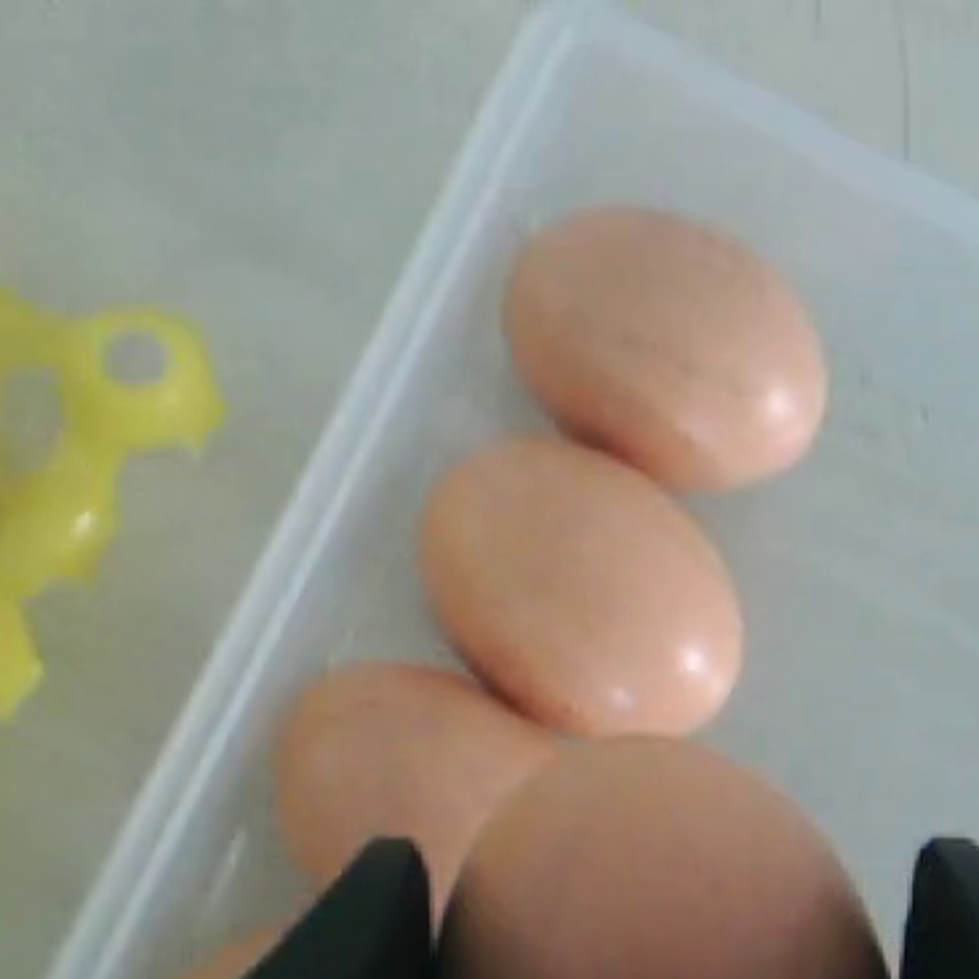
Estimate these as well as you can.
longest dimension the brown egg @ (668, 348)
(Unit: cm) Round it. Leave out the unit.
6
